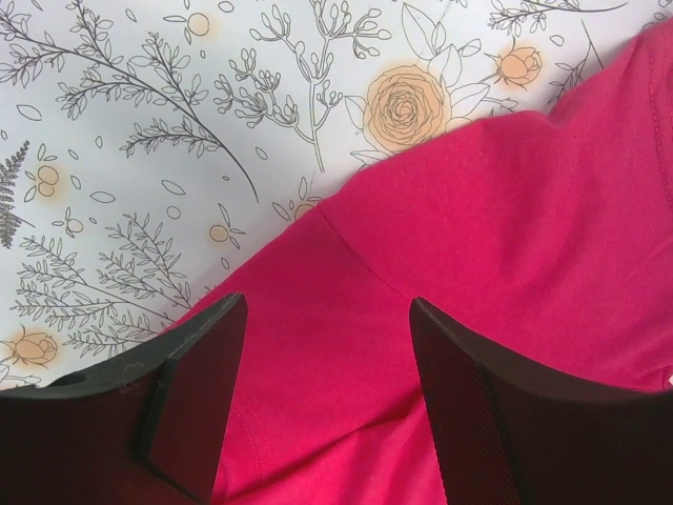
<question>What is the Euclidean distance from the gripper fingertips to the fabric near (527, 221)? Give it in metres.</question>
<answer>About 0.114 meters.</answer>
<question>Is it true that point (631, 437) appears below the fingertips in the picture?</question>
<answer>Yes.</answer>
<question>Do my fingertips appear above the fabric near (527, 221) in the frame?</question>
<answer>No.</answer>
